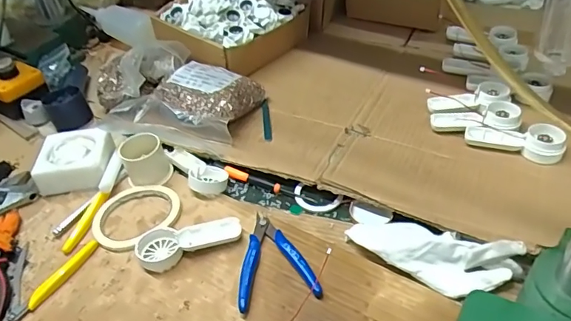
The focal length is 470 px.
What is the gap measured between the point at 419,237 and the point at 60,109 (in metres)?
0.524

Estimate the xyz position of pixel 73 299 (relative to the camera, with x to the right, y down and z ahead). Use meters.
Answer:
(-0.215, 0.141, 0.475)

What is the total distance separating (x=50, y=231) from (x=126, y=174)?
0.109 meters

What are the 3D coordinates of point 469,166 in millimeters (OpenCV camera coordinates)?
(221, 7, 560)

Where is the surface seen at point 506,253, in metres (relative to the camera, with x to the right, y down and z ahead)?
(0.213, 0.090, 0.451)

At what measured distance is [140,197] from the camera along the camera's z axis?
574 millimetres

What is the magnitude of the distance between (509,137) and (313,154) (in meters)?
0.244

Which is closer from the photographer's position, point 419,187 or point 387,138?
point 419,187

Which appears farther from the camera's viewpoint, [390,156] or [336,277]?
[390,156]

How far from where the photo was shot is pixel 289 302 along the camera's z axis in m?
0.450

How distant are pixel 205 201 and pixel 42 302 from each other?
0.199 meters

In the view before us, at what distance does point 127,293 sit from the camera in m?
0.479

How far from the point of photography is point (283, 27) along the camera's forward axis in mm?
764

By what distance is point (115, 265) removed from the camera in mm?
505

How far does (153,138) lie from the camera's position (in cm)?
58.7

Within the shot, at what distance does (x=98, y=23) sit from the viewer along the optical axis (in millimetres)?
857

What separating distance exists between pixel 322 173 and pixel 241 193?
0.335ft

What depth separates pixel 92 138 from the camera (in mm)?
604

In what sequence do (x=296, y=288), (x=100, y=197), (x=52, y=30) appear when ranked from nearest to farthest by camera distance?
(x=296, y=288) < (x=100, y=197) < (x=52, y=30)

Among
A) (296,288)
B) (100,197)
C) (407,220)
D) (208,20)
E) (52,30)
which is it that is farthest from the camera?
(52,30)

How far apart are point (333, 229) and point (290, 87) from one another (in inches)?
11.10

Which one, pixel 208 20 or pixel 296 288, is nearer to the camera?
pixel 296 288

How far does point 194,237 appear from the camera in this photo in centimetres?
50.9
